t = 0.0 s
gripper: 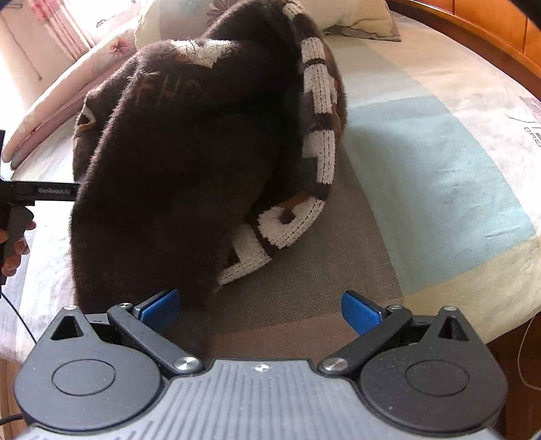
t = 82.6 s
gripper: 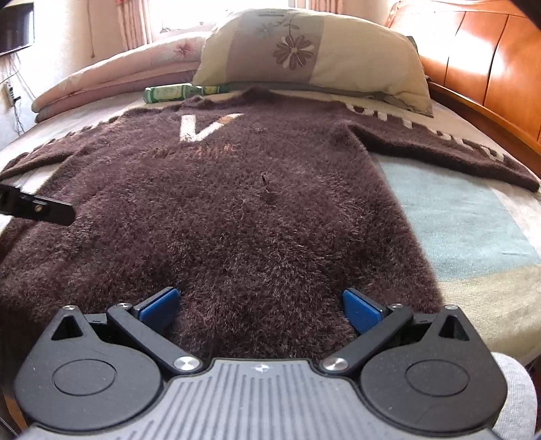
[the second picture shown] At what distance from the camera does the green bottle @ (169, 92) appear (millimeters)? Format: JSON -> {"estimate_mm": 567}
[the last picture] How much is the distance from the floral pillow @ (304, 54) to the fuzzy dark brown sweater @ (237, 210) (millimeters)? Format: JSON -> {"estimate_mm": 550}
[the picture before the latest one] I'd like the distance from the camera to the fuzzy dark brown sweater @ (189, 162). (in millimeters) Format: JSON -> {"estimate_mm": 199}
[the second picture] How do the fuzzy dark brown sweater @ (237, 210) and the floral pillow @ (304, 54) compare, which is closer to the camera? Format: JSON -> {"estimate": "fuzzy dark brown sweater"}
